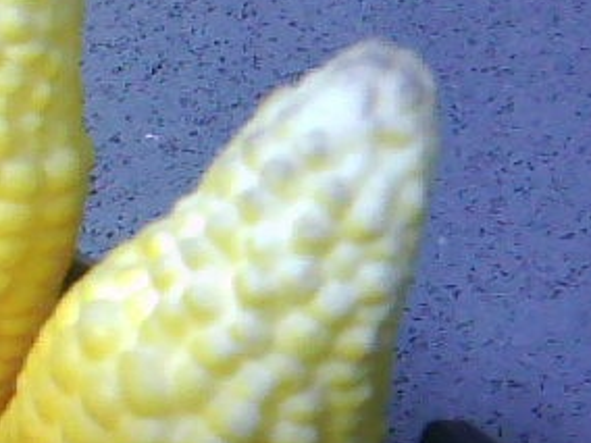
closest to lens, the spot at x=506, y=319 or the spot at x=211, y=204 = spot at x=211, y=204
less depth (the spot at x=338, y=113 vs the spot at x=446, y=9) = spot at x=338, y=113
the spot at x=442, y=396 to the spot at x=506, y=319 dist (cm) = 3.2
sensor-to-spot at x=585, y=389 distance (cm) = 30.9
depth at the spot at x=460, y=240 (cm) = 33.2
